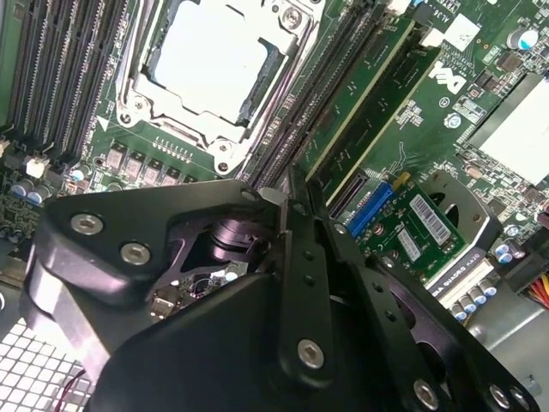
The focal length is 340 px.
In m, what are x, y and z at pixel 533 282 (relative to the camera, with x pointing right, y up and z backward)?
(0.158, -0.048, -0.204)

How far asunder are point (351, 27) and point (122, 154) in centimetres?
13.0

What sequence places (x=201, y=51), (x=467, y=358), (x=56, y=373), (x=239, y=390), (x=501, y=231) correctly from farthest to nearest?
(x=56, y=373), (x=201, y=51), (x=501, y=231), (x=467, y=358), (x=239, y=390)

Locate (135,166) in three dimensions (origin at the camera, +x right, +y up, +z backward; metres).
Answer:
(-0.074, 0.020, -0.183)

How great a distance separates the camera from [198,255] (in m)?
0.106

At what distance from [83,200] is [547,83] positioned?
0.197 meters

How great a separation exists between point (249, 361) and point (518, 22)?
18.5 cm

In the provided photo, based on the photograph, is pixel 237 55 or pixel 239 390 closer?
pixel 239 390

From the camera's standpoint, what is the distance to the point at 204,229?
11.0 cm

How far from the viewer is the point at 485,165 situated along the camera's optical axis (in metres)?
0.189

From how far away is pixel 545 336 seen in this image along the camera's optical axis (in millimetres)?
200

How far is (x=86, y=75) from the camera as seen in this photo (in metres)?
0.163

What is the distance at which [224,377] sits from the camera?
5.9cm

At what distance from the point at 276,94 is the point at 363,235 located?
0.091 meters

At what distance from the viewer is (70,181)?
195 mm

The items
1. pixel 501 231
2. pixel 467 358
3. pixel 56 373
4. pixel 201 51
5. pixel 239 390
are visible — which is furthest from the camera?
pixel 56 373

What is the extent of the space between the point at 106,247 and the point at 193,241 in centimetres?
3.5

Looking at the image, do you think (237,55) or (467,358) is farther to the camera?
(237,55)

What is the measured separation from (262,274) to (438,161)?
0.470 ft

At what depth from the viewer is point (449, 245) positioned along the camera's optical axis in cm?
13.6

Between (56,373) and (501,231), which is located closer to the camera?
(501,231)

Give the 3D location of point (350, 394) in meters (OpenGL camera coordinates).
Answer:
(0.015, -0.037, -0.065)

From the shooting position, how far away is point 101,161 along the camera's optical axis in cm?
18.8
